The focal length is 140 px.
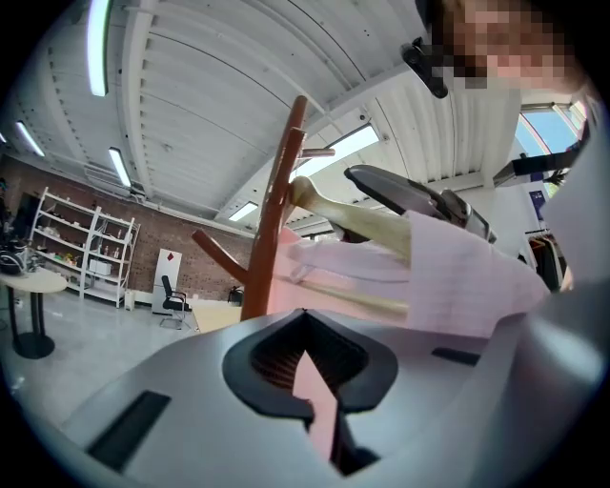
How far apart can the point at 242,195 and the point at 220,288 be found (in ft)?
9.459

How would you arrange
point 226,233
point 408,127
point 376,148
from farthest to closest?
point 226,233
point 376,148
point 408,127

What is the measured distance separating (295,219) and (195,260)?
3.104 meters

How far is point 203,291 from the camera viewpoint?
354.2 cm

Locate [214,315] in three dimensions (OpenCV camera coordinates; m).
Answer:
(-1.059, 0.865, 1.425)

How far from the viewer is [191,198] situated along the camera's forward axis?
9.718 ft

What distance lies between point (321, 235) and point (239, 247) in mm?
2679

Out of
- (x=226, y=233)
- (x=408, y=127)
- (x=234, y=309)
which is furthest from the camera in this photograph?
(x=226, y=233)

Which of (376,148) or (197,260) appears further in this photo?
(197,260)

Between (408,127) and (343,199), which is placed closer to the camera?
(408,127)

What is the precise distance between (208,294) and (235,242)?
5.905 feet

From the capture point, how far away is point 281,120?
4.261ft

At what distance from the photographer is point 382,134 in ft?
4.313

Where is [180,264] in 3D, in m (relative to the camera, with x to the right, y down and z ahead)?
(-3.377, 0.594, 3.175)

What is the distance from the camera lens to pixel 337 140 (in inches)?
45.97

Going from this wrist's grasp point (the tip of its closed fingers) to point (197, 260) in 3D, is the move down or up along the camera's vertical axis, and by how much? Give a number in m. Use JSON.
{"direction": "down", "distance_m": 0.459}

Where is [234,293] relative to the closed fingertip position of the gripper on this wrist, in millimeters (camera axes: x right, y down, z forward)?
(-2155, 1498, 3922)

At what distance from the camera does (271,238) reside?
0.169 metres

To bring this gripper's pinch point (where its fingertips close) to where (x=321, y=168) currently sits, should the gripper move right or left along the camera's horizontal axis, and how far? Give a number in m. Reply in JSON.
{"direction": "right", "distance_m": 0.183}

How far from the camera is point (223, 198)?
300.9cm

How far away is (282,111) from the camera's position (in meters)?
1.196

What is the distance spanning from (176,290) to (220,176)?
3.225 metres

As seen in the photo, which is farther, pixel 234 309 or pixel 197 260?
pixel 197 260

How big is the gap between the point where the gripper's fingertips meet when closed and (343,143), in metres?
1.490

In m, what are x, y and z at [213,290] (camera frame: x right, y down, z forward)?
(-2.732, 1.418, 3.743)

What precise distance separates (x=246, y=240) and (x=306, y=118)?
4140mm

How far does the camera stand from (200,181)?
236.9 cm
